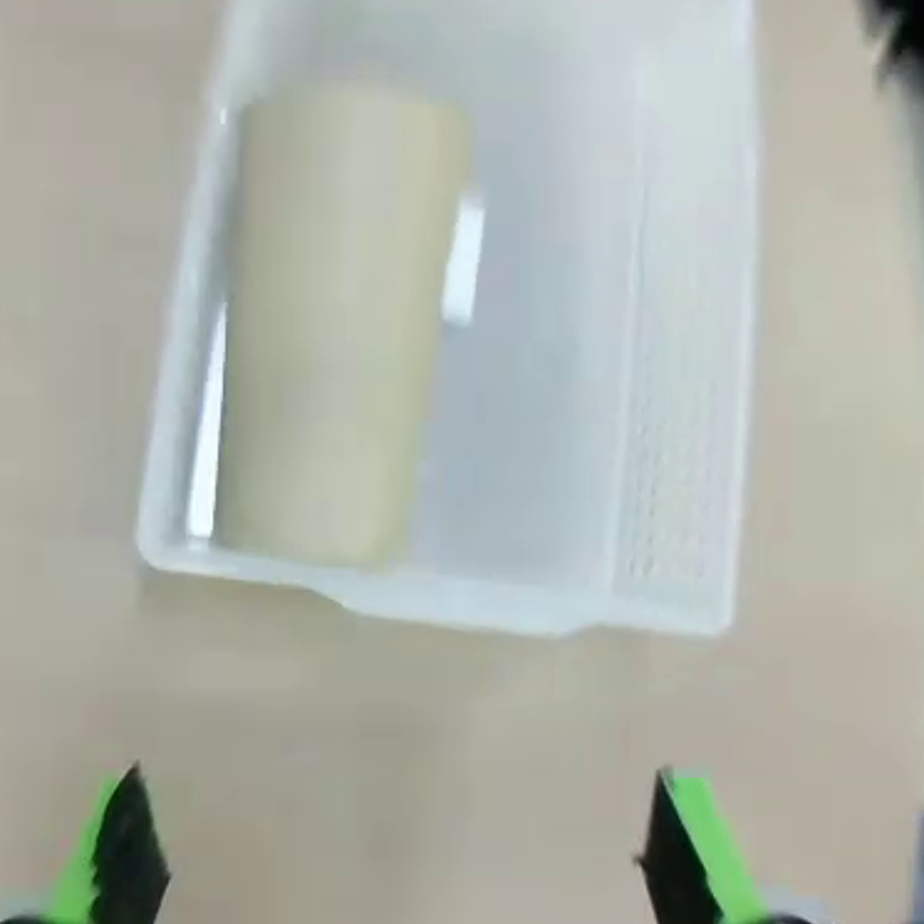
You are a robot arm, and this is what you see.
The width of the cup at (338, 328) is 3 inches.
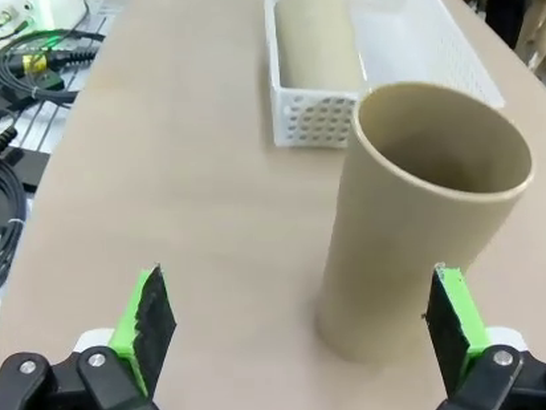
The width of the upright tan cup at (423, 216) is 3 inches.
